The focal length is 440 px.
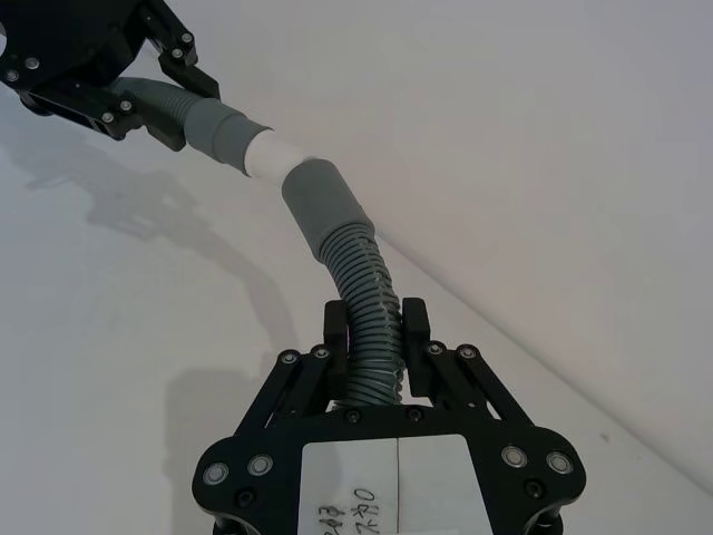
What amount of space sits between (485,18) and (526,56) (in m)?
0.044

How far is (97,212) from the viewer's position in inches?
14.31

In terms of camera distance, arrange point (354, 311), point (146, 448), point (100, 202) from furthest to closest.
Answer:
point (100, 202)
point (146, 448)
point (354, 311)

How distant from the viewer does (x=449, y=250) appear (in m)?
0.448

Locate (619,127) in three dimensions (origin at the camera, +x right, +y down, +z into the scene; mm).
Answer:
(189, -101, 314)

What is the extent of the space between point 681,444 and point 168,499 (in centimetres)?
41.6

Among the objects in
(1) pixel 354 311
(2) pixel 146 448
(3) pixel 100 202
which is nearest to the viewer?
(1) pixel 354 311

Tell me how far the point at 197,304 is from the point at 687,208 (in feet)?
1.205

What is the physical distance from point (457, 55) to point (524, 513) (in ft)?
1.152

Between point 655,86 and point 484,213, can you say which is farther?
point 484,213

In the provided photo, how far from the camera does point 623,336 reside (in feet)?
1.222

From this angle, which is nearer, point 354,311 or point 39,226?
point 354,311

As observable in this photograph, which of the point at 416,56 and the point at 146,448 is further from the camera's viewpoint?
the point at 416,56

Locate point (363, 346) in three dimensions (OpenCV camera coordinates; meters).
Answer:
(0.002, 0.029, 0.160)

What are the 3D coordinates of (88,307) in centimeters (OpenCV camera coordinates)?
(-18.9, 2.8, 30.4)

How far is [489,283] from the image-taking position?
0.436 m

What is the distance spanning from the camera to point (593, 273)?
368mm

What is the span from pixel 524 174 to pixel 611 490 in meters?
0.267

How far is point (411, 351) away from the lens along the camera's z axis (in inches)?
6.20

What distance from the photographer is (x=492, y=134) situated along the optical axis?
37.1 cm

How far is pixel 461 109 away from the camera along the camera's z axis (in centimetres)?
37.7

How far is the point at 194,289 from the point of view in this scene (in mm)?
345

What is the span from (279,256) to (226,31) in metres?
0.278
